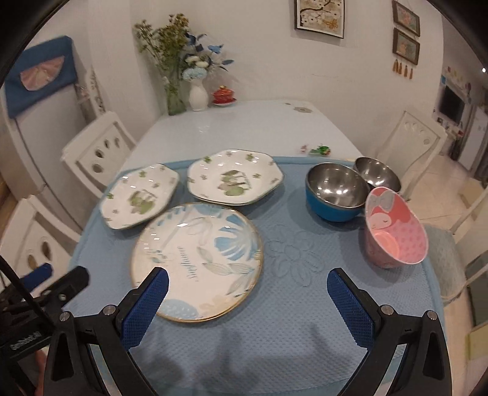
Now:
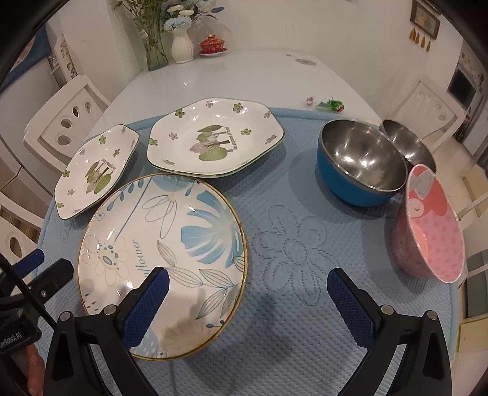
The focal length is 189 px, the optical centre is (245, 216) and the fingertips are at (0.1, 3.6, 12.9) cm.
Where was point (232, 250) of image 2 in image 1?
[251, 250]
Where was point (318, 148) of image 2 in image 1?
[305, 186]
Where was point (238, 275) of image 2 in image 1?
[256, 263]
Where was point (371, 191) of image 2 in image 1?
[340, 209]
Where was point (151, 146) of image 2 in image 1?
[190, 183]
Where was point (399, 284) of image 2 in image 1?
[374, 274]
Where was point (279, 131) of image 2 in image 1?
[279, 175]
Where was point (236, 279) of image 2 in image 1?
[255, 265]
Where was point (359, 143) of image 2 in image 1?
[334, 178]
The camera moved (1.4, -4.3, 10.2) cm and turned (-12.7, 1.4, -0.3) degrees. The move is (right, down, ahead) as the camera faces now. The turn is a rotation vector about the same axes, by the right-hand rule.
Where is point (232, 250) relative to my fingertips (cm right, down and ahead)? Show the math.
In image 1: (251, 250)
Lens distortion: small
Corrected for the turn = (251, 250) rotated by (12.7, -1.4, 0.3) degrees = (246, 208)
Parallax in y = 208 − 250 = -42 px
Pixels from centre = 208 − 216 = -8 px
Depth = (focal length × move down − pixels from centre × move ahead) / parallax = (189 × (-4.3) − (-8) × 10.2) / (-42) = (-812.7 − (-81.6)) / (-42) = -731.1 / (-42) = 17.4 cm
Right of the camera = (x − centre x) × depth / focal length = (232 − 245) × 17.4 / 189 = -1.2 cm
Down from the camera = (y − centre y) × depth / focal length = (250 − 216) × 17.4 / 189 = 3.1 cm
Offset = (right, down, depth) − fingertips = (-1.2, 3.1, 17.4) − (0.1, 3.6, 12.9) = (-1.3, -0.5, 4.5) cm
Would closing now pinch that exact spot? no
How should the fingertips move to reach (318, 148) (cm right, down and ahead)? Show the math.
In image 1: (305, 186)
Lens distortion: too large to triangulate
Estimated depth ≈ 19.5 cm
Right of the camera ≈ 8.3 cm
Down from the camera ≈ -7.8 cm
Offset = (right, down, depth) − fingertips = (8.3, -7.8, 19.5) − (0.1, 3.6, 12.9) = (8.2, -11.4, 6.6) cm
Would closing now pinch that exact spot? no
